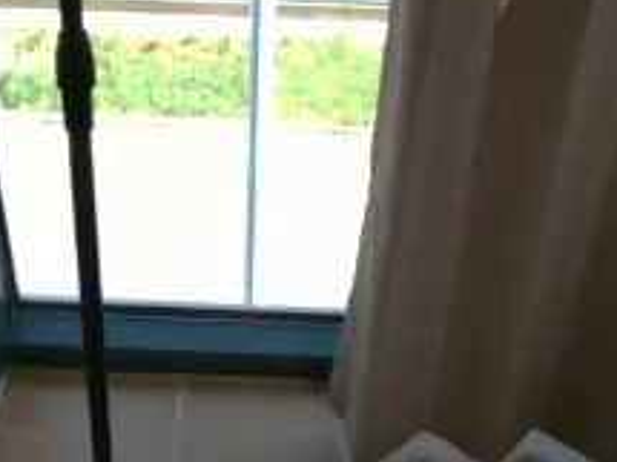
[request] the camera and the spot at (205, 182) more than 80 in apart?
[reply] no
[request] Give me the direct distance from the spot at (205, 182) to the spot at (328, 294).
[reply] ~312 mm
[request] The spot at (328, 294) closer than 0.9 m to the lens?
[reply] no
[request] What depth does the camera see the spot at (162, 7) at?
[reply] ~1303 mm
